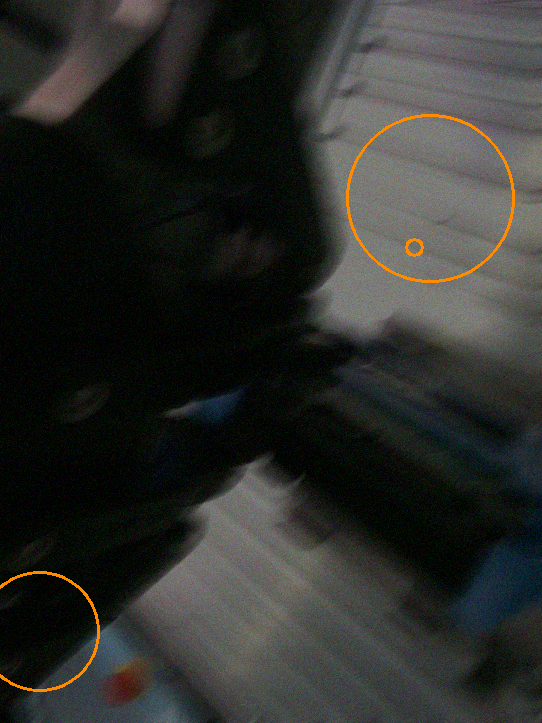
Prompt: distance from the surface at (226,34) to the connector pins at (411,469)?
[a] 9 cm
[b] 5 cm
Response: [a] 9 cm

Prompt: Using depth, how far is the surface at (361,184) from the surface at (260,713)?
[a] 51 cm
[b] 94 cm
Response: [a] 51 cm

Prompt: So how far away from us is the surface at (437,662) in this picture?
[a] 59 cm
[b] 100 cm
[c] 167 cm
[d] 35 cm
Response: [d] 35 cm

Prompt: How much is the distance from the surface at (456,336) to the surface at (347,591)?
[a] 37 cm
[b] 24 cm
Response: [b] 24 cm

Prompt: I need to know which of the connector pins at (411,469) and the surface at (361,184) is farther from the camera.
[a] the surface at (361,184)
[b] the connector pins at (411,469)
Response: [a] the surface at (361,184)

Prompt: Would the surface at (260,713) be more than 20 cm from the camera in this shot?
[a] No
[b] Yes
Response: [b] Yes

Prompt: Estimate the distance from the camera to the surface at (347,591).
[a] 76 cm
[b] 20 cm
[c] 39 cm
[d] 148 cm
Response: [c] 39 cm

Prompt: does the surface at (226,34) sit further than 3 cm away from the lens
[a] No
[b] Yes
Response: [b] Yes

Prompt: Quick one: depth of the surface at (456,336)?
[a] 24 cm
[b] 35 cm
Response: [b] 35 cm

